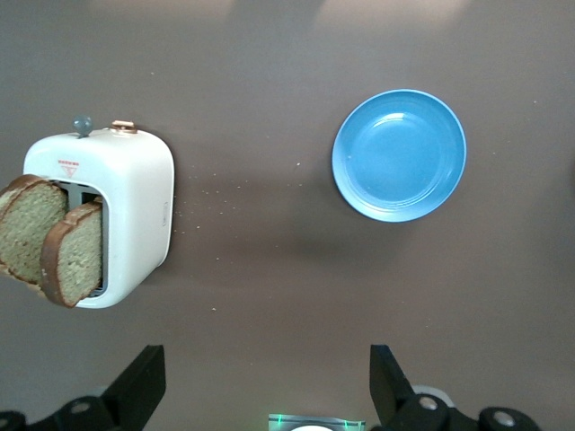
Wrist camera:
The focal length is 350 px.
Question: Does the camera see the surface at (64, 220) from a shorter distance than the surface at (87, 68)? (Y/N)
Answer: Y

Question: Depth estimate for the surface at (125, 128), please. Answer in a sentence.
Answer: From the lens, the surface at (125, 128) is about 499 millimeters away.

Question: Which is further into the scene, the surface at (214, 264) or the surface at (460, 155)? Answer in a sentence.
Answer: In this photo, of the surface at (214, 264) and the surface at (460, 155), the more distant one is the surface at (214, 264).

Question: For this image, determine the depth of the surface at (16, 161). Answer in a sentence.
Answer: The surface at (16, 161) is at a depth of 565 millimeters.

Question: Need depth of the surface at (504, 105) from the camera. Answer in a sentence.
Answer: The camera sees the surface at (504, 105) at a depth of 518 millimeters.

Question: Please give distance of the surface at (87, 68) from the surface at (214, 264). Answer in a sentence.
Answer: From the surface at (87, 68) to the surface at (214, 264) it is 363 millimeters.

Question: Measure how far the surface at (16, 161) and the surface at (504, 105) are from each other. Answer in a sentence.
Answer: The real-world distance between the surface at (16, 161) and the surface at (504, 105) is approximately 775 millimeters.

